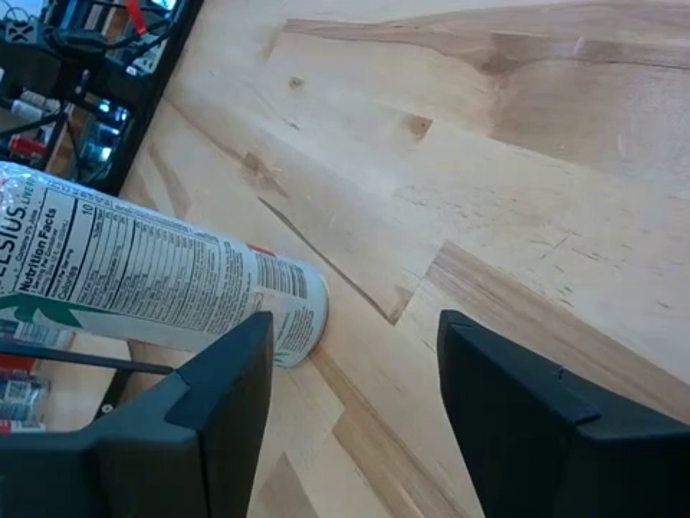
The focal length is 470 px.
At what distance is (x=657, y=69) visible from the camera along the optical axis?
0.156m

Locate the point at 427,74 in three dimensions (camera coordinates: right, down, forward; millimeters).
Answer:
(41, -93, 238)

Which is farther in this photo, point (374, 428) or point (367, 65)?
point (367, 65)

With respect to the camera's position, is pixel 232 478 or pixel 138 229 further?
pixel 138 229

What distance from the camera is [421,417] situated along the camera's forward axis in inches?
7.32

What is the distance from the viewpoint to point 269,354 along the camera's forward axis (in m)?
0.098

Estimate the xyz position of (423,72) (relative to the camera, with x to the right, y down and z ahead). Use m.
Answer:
(0.040, -0.095, 0.241)

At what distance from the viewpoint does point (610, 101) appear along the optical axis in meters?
0.165

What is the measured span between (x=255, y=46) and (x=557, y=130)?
1.086 feet

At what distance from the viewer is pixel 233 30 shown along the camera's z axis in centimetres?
48.6

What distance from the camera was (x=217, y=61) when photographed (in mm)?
500

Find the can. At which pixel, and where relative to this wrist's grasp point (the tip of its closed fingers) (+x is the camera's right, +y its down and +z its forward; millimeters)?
(135, 281), offset (-85, -10, 66)

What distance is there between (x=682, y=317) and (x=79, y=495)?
0.151m

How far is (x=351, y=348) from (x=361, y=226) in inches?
2.48

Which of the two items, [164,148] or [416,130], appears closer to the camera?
[416,130]

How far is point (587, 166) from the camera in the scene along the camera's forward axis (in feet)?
0.540

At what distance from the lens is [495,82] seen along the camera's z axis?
20.4 centimetres

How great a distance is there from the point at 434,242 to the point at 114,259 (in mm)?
130
